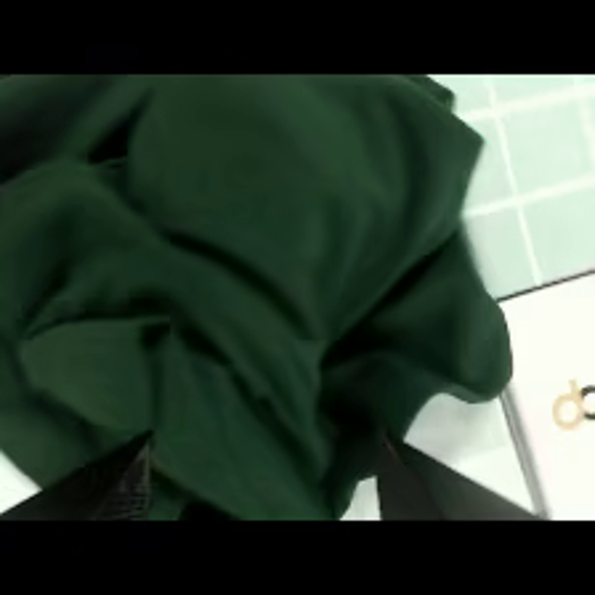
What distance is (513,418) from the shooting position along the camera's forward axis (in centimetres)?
34.5

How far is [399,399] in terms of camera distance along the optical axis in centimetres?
30.7

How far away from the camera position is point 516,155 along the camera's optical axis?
1.130 feet

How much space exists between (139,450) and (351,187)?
0.554ft

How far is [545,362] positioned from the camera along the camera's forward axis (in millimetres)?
347

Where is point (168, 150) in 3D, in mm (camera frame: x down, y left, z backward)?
(-83, 41, -280)

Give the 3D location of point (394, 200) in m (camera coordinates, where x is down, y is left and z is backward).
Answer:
(-0.064, -0.066, -0.296)

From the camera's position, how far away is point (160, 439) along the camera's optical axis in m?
0.275

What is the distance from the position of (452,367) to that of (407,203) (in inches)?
3.38

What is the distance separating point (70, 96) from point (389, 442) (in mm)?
208

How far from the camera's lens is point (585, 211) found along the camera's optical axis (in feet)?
1.144

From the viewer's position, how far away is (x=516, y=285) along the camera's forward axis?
34.4cm

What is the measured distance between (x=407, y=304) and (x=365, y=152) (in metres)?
0.078

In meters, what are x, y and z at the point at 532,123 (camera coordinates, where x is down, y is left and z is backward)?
(-0.117, -0.155, -0.346)

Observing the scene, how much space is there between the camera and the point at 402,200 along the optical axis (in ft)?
0.978

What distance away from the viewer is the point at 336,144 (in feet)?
0.935

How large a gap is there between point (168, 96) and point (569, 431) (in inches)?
11.14

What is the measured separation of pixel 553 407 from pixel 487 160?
14.5 cm
